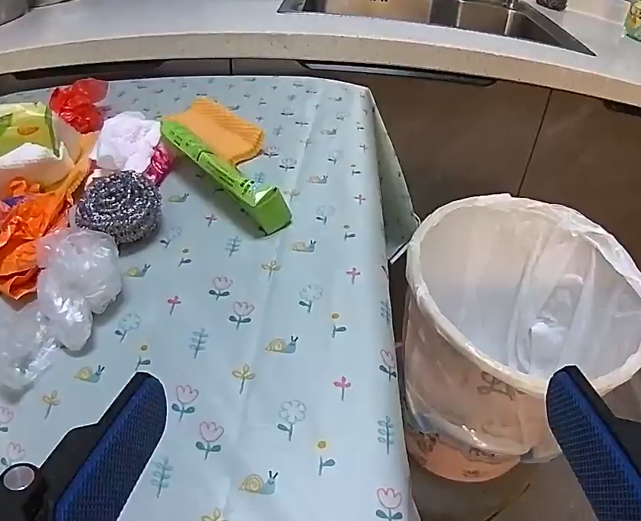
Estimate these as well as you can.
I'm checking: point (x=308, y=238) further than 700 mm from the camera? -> nope
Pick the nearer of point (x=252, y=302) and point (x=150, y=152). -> Point (x=252, y=302) is closer to the camera.
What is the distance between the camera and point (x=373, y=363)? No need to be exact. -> Roughly 302 mm.
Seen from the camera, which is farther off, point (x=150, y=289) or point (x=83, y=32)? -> Point (x=83, y=32) is further.
